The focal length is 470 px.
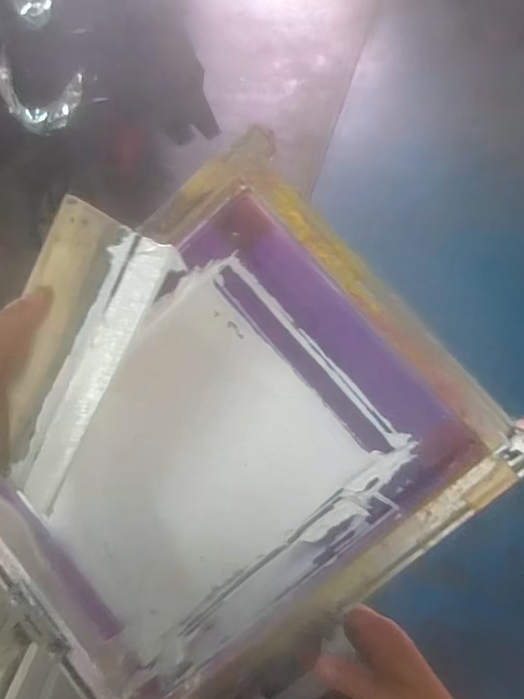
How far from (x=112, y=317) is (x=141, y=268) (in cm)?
4.8

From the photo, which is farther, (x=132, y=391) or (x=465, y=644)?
(x=465, y=644)

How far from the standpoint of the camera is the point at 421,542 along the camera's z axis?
0.412 metres

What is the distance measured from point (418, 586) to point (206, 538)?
1.389 m

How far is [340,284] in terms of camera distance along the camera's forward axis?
0.433 meters

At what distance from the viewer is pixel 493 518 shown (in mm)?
1789

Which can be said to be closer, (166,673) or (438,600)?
(166,673)

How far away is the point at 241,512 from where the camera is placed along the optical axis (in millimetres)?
462

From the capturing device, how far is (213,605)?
1.506ft

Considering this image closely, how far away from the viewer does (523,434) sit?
15.82 inches

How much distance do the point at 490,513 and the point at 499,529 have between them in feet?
0.196

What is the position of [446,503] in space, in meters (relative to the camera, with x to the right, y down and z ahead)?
(0.159, 0.132, 0.408)

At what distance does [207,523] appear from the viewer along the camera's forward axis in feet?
1.528

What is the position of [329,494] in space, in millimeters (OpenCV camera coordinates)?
(63, 137, 445)

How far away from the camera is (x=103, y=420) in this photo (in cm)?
47.2

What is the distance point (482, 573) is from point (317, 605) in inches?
66.77

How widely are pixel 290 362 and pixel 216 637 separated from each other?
27.6 centimetres

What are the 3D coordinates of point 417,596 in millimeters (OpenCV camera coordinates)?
(516, 824, 1572)

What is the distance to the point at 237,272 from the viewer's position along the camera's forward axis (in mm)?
471

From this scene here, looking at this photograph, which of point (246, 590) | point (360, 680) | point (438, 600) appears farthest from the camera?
point (438, 600)

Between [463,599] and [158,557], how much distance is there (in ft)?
4.861

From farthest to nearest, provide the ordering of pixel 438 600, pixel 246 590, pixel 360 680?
pixel 438 600 → pixel 246 590 → pixel 360 680

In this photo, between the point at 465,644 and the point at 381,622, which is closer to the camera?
the point at 381,622
